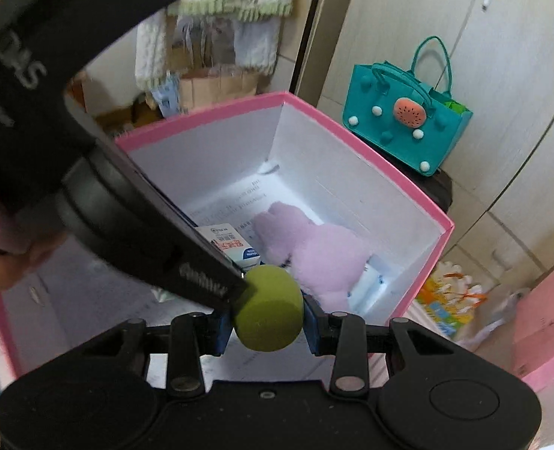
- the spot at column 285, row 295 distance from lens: 12.4 centimeters.
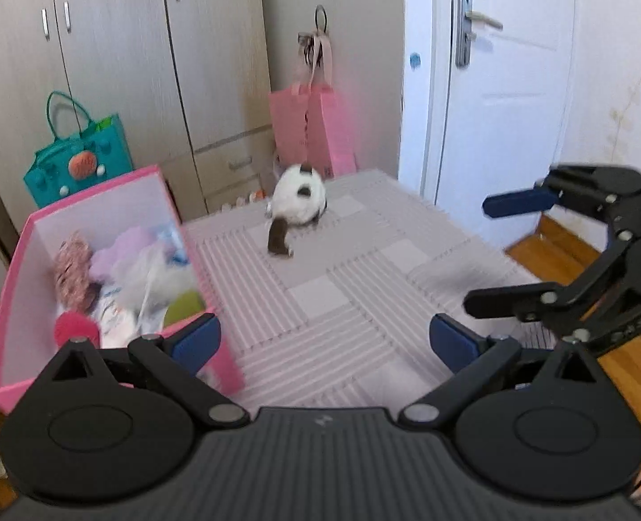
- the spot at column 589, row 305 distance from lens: 11.5 centimeters.
